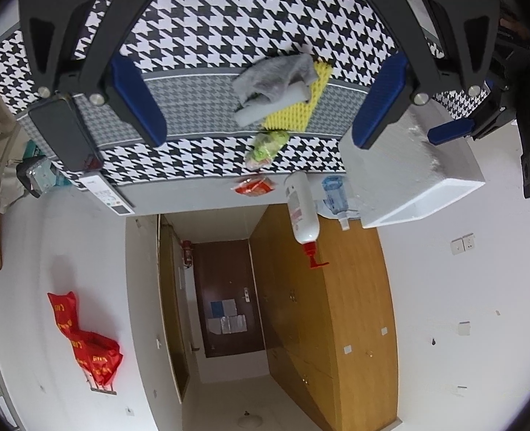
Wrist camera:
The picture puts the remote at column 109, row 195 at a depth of 365 millimeters.
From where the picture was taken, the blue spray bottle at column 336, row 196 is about 500 millimeters away.
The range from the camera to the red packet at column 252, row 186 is 439 millimeters.
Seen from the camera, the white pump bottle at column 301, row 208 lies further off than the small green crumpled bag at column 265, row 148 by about 120 millimeters.
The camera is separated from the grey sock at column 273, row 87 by 201 millimeters.
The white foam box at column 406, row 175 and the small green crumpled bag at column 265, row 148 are 198 millimeters apart.
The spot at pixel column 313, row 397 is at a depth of 1600 millimeters.
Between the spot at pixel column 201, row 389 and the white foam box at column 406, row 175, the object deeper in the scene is the spot at pixel column 201, row 389.
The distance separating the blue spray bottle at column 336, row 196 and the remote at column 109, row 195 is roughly 493 millimeters.
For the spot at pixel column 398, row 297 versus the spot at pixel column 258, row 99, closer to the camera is the spot at pixel column 258, row 99.
